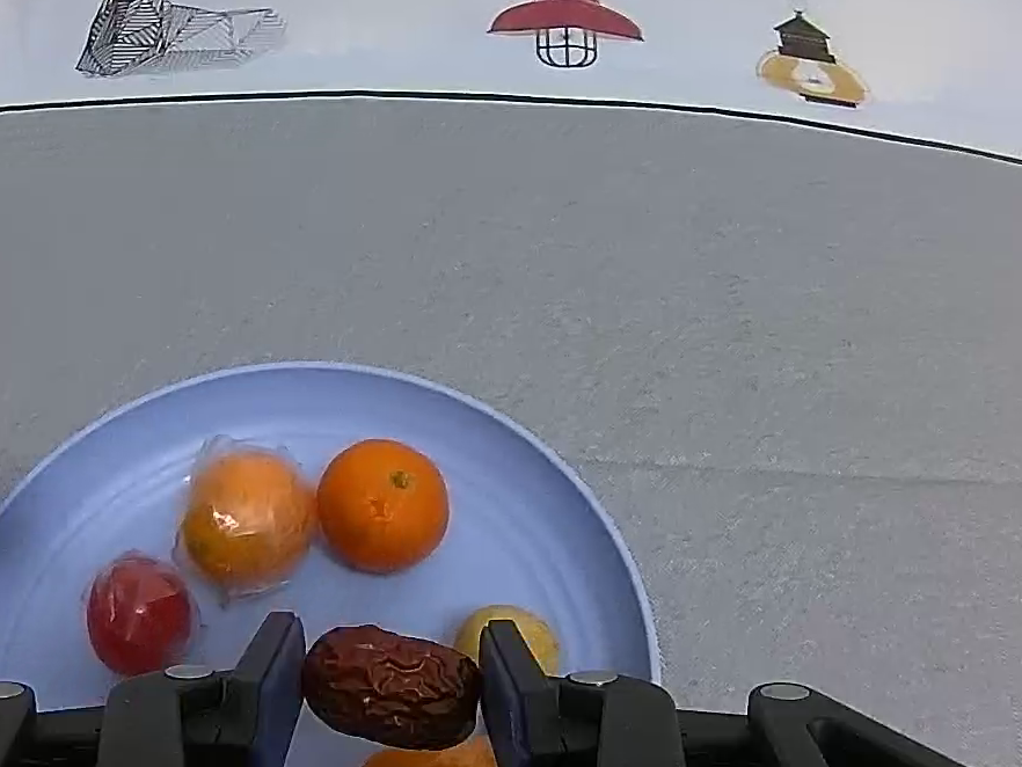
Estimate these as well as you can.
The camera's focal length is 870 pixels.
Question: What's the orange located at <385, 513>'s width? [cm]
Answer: 4

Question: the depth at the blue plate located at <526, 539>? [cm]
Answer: 25

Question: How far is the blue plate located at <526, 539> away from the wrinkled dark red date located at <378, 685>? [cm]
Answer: 12

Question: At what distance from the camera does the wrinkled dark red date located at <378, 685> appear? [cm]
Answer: 13

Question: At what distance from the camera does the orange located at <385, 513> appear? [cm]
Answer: 24

